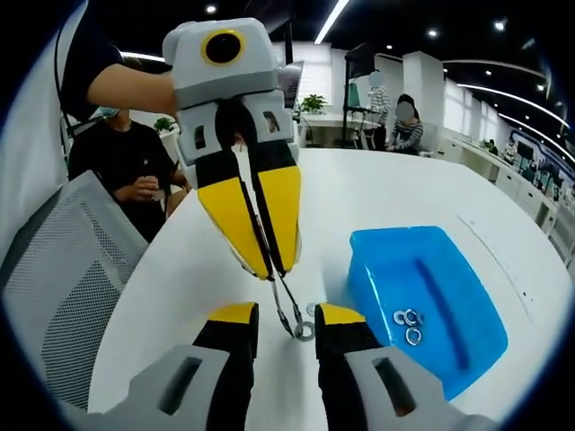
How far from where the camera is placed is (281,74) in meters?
0.670

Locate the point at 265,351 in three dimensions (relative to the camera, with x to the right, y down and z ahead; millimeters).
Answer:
(-19, 107, 125)

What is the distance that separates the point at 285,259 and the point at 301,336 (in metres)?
0.104

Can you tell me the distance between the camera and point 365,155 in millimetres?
581

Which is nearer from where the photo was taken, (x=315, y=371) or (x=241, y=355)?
(x=241, y=355)

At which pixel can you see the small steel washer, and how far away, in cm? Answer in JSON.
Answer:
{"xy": [305, 332], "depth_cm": 13.9}

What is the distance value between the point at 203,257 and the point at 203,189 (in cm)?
16.2

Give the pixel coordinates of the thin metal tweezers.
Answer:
(283, 320)

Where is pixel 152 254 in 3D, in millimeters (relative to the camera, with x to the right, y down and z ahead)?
(-193, 51, 214)

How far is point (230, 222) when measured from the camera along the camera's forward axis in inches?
2.98

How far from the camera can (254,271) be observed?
71 mm

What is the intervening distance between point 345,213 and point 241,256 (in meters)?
0.243

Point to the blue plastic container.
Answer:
(454, 287)

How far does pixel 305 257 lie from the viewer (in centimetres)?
21.5

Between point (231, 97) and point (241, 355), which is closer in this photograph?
point (241, 355)

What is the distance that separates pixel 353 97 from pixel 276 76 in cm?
175.2

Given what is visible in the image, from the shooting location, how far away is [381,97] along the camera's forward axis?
6.010 ft

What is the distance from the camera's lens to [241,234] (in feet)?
0.244

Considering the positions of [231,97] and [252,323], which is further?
[231,97]

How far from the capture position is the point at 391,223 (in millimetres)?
263
